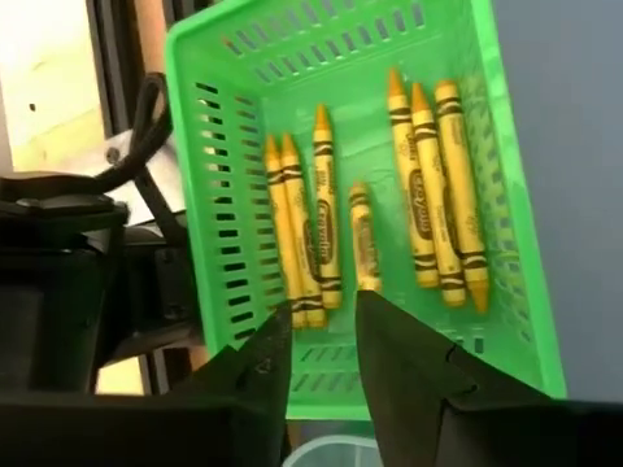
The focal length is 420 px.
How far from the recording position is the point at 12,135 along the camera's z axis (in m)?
0.295

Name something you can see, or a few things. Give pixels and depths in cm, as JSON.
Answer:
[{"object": "green basket", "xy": [517, 260], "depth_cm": 12.3}]

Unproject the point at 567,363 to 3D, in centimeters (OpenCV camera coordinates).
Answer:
(9.7, 5.0, 16.7)

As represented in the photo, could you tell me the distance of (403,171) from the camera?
0.178m

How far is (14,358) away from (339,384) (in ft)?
0.348

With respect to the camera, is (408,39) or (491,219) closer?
(491,219)

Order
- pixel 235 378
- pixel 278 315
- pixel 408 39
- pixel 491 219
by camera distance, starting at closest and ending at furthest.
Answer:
pixel 235 378, pixel 278 315, pixel 491 219, pixel 408 39

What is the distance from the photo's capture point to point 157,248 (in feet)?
0.537

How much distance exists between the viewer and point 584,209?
0.540ft

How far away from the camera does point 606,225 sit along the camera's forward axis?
16.2 cm

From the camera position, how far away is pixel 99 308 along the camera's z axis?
0.330 feet

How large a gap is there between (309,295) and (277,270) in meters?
0.020

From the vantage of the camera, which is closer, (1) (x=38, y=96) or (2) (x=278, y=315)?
(2) (x=278, y=315)

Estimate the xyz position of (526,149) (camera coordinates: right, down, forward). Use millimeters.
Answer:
(83, -33, 172)

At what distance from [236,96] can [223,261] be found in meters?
0.078

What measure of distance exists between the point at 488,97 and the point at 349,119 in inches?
3.07

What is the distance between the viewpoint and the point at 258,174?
0.201m

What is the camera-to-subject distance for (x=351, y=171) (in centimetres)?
19.3
